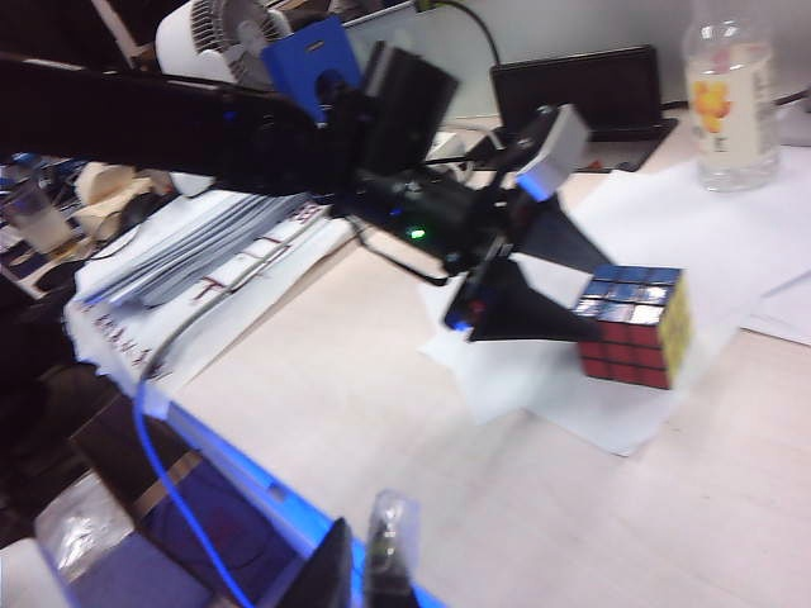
Looking down the gripper's axis, how far ahead of the tips is the cube located at 596,303? Answer in a sentence. That'd be 26.6 cm.
gripper to the cube located at 596,303: go left or go right? Tell me briefly. right
